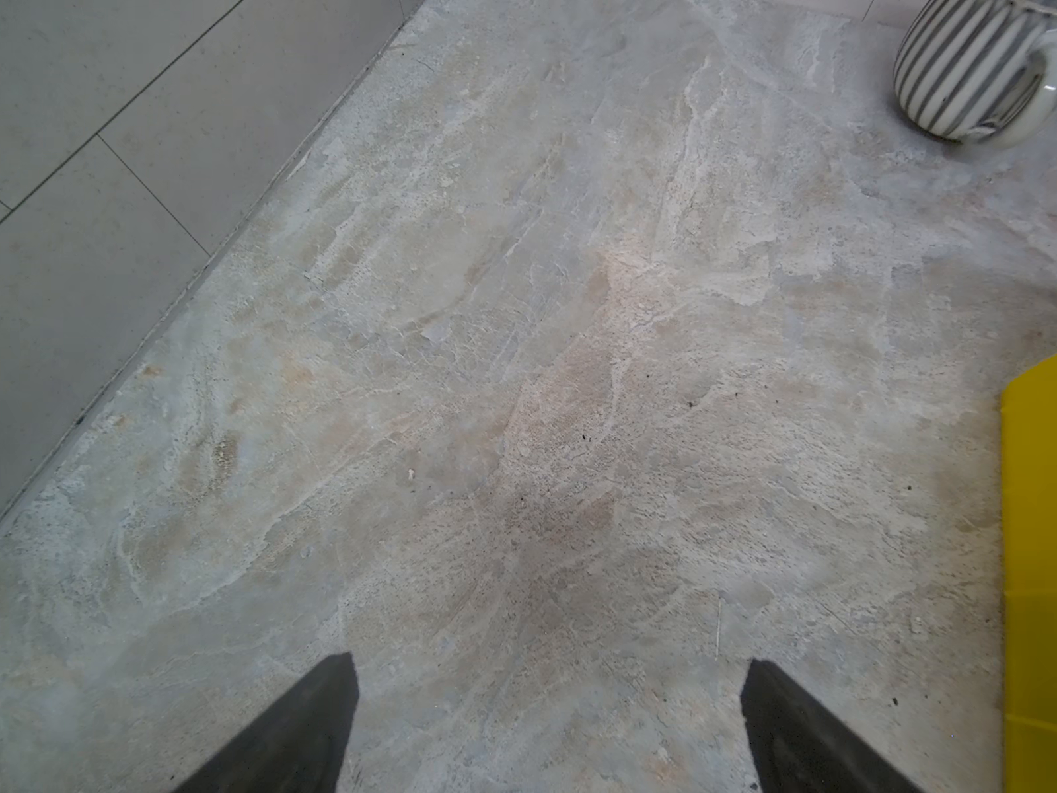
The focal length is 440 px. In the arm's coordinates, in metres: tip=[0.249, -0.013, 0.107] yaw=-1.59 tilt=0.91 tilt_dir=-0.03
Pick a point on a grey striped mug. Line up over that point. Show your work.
Grey striped mug: pixel (995, 68)
Going straight down, the gripper lands at: (550, 651)
Gap right in the image ~ 0.255 m
Gap up in the image ~ 0.276 m
Image right, in the arm's axes = (cos(yaw), sin(yaw)) = (cos(-1.59), sin(-1.59)) = (-0.019, -1.000)
Image up, in the arm's axes = (-sin(yaw), cos(yaw)) = (1.000, -0.019)
Move = gap right * image right + gap up * image up = 0.255 * (-0.019, -1.000) + 0.276 * (1.000, -0.019) = (0.271, -0.260) m
Goal = tip + move = (0.249, -0.013) + (0.271, -0.260) = (0.520, -0.273) m
Length of the move = sqrt(0.271**2 + (-0.260)**2) = 0.376 m
Lined up before the move (within 0.02 m)? 0.376 >= 0.02, so no
